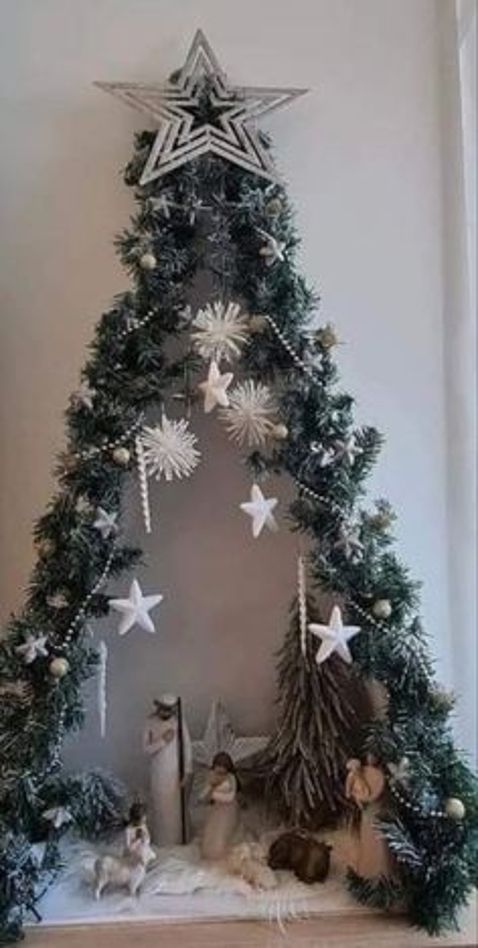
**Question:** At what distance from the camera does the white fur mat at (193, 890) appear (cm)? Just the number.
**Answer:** 208.2

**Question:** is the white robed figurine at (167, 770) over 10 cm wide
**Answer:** no

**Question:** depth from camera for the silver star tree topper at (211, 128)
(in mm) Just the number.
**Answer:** 2116

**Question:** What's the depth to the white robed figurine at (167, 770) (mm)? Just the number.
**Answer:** 2174

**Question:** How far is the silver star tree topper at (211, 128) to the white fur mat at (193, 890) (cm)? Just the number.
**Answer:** 108.6

